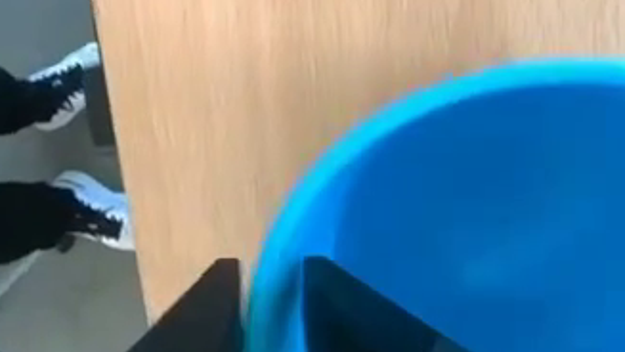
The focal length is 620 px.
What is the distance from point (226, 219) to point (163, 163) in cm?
2.7

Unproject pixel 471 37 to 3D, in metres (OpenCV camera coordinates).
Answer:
(0.040, -0.036, 0.169)

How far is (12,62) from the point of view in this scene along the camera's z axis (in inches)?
45.93

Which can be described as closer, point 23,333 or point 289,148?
point 289,148

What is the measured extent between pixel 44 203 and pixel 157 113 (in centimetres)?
89.3

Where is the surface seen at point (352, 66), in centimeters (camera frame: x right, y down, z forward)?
(1.0, -3.0, 17.6)

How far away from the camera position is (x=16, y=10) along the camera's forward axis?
1.15 meters

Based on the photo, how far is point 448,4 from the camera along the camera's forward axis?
0.17 m

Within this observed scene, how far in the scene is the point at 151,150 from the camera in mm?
194

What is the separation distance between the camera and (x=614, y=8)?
161 mm

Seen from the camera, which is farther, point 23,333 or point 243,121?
point 23,333

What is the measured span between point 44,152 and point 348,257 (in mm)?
1149

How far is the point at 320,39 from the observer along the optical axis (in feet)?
0.58

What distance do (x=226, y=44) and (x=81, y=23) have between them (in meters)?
1.06

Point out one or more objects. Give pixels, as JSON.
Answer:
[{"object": "bright blue mug", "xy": [553, 291]}]

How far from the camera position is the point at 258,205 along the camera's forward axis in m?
0.19

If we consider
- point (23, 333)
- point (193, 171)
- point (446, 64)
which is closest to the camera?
point (446, 64)

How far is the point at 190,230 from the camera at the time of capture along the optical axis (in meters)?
0.20
